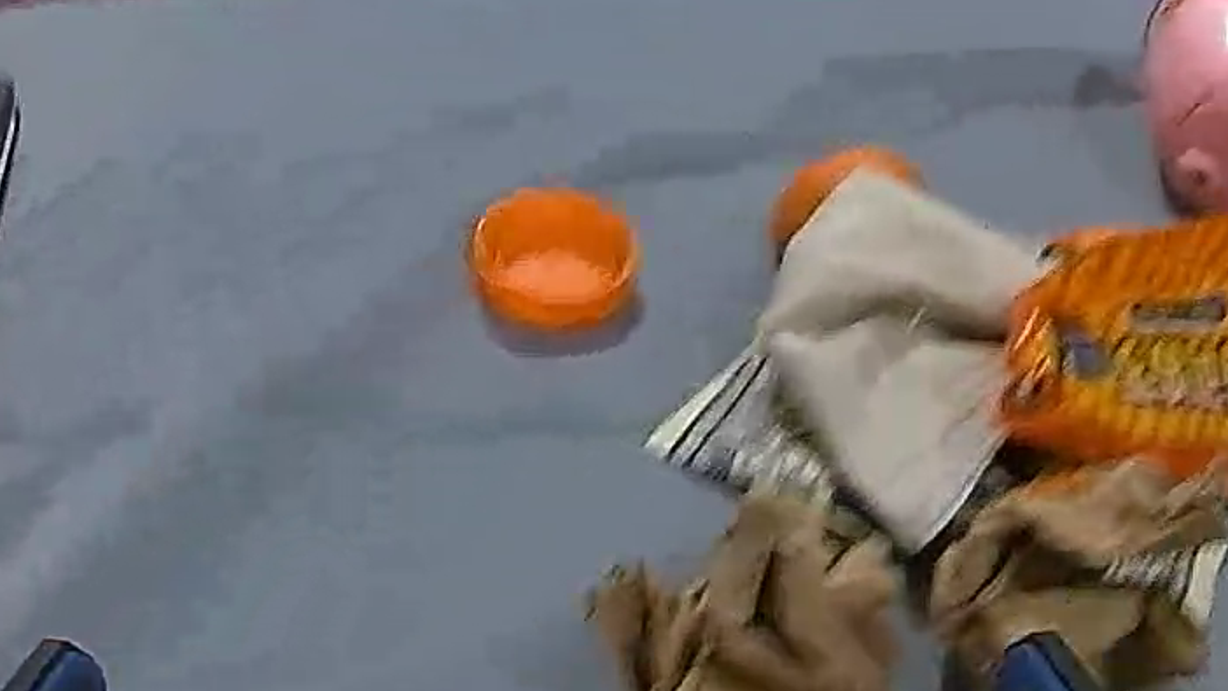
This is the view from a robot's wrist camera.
Prompt: Looking at this photo, is the orange cap at 557,258 or the orange snack wrapper farther from where the picture was taken? Tell me briefly.
Response: Probably the orange cap.

Prompt: Please work out how wide the orange cap at 557,258 is. Use centimeters. Tell me briefly.
Response: Around 4.2 cm, I'd say.

Prompt: The beige cloth at 887,314 — depth in centimeters? Tell me briefly.
Response: Looks like 22.5 cm.

